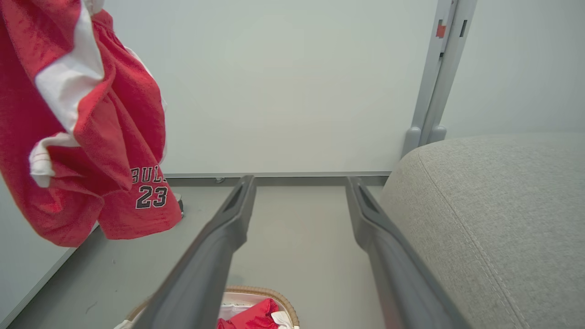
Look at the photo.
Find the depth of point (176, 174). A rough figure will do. 761 millimetres
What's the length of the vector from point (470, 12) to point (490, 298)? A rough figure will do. 542 millimetres
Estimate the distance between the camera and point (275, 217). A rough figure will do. 666 millimetres
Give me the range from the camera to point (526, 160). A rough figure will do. 269 millimetres
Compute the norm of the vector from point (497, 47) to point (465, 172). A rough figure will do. 399 millimetres
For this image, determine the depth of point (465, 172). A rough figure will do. 284 millimetres
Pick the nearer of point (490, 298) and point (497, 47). Point (490, 298)
